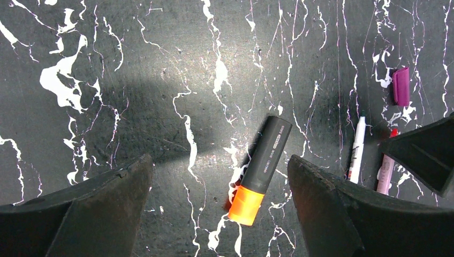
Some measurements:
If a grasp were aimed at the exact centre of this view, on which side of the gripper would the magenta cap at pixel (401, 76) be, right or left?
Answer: right
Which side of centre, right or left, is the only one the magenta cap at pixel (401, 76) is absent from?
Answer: left
